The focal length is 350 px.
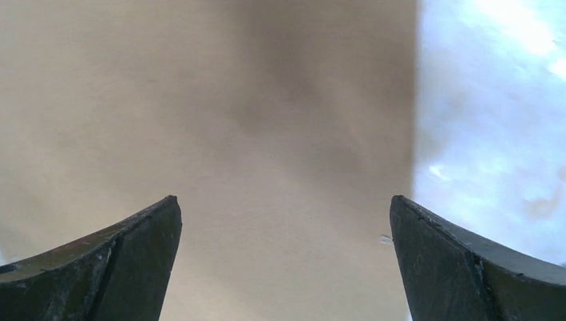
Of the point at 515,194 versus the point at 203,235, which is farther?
the point at 203,235

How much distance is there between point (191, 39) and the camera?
0.544 ft

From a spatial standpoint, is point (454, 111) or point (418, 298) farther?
point (454, 111)

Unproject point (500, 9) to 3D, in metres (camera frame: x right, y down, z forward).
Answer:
(0.084, -0.058, 0.129)

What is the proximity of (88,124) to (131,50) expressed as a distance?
0.058m

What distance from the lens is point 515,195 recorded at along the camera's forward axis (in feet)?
0.523

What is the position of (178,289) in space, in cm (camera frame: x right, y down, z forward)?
(-7.4, 9.1, 24.9)

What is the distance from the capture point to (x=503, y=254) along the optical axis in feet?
0.275

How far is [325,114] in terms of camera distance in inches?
6.49

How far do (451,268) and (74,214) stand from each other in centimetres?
24.1

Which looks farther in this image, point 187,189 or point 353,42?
point 187,189

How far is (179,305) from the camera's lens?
0.257m

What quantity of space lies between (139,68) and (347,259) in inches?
6.05

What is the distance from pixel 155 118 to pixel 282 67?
0.257 feet

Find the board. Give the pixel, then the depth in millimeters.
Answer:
(196, 79), 174 millimeters

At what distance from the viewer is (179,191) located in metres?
0.209

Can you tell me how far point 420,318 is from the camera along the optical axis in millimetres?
113

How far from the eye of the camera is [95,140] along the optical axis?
208mm
